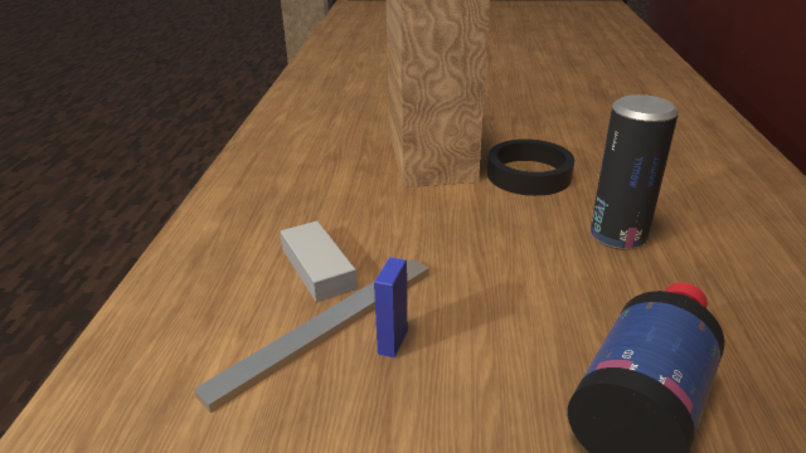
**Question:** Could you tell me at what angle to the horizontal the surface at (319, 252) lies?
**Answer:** 0 deg

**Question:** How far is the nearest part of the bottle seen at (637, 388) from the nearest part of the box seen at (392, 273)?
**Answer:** 130 millimetres

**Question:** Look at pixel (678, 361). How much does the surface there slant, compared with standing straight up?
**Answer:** 66 deg

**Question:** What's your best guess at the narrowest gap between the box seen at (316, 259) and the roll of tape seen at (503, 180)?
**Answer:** 211 millimetres

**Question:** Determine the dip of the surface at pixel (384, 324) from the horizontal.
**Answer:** 90 deg

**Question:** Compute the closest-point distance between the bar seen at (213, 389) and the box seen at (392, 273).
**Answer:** 26 millimetres

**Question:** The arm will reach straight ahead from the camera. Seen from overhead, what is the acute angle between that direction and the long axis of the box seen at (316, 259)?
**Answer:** 27 deg

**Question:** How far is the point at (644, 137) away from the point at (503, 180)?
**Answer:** 185 millimetres

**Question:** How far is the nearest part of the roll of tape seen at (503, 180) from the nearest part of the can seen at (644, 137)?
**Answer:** 69 millimetres

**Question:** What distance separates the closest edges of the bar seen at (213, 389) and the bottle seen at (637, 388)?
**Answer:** 166 millimetres

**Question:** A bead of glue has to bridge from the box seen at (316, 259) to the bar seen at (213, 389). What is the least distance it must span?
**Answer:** 10 millimetres

